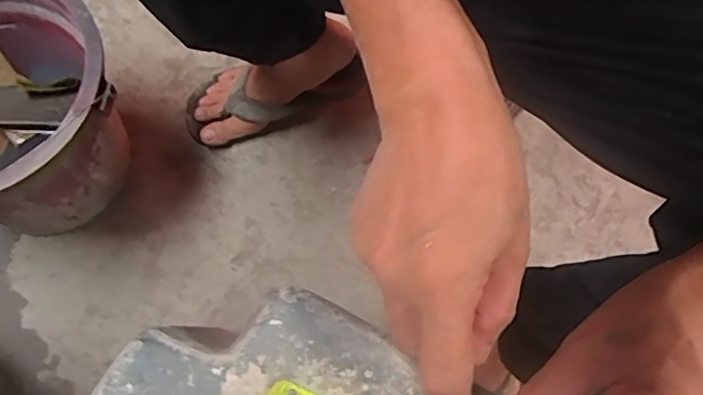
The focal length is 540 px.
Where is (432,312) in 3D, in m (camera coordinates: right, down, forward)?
(0.032, 0.047, 0.220)

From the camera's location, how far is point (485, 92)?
23.9cm

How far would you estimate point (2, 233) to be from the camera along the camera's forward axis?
0.662 m

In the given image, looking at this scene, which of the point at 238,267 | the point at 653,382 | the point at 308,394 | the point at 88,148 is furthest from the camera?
the point at 238,267

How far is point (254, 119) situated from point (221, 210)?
12.8cm

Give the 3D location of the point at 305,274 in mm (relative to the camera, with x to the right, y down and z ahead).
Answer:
(-60, 97, 676)

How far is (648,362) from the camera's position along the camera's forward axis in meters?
0.213

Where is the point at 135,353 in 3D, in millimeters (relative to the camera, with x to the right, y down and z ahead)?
(-111, 79, 264)

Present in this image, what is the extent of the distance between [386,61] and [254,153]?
503 mm

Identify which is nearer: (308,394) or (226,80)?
(308,394)

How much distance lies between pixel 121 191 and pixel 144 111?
123 mm

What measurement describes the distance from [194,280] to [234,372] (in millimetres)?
424

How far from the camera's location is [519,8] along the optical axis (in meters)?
0.373

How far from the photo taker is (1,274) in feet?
2.102

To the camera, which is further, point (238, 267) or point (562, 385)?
point (238, 267)

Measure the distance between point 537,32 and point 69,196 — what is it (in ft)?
1.655

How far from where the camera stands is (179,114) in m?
0.748

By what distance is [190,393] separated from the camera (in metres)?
0.262

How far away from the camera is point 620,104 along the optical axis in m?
0.377

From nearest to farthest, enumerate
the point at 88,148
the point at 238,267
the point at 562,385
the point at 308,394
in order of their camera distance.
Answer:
the point at 562,385, the point at 308,394, the point at 88,148, the point at 238,267

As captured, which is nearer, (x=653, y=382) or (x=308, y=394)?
(x=653, y=382)

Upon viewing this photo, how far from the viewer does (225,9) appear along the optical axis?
0.442 metres

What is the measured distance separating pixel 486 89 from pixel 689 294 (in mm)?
115
